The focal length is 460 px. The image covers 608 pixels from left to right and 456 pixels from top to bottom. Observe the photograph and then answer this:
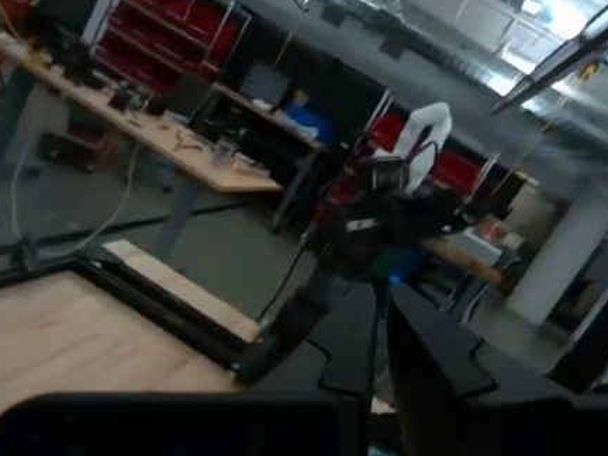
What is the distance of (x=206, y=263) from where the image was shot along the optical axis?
2.92m

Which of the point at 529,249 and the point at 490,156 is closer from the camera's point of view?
the point at 490,156

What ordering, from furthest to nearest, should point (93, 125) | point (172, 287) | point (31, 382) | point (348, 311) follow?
point (93, 125), point (172, 287), point (31, 382), point (348, 311)

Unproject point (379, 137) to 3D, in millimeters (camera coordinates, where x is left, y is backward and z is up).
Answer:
(-658, -3920, 786)

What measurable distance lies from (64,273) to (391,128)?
138.13 inches

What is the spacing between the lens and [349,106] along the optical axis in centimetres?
406.3

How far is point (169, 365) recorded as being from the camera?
0.65 m

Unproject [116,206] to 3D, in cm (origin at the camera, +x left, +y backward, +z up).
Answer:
(123.9, -314.8, 14.4)

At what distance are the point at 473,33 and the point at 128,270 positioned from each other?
3731 mm

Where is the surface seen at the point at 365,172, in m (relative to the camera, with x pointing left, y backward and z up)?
(-0.073, -0.533, 0.065)

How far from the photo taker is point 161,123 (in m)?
2.41

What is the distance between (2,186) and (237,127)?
138.5 centimetres

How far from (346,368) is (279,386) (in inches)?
0.43

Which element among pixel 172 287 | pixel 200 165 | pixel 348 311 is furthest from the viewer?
pixel 200 165

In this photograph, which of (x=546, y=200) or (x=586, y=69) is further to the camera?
(x=546, y=200)

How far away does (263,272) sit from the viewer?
3.22 meters

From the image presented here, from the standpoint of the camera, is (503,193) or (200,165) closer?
(200,165)

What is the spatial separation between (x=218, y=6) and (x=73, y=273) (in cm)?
406.6

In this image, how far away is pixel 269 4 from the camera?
4.21 m

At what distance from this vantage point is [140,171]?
371.3 cm

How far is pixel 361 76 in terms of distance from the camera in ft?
13.37

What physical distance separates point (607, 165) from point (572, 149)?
0.36 meters

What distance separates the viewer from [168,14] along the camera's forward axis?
4240 millimetres
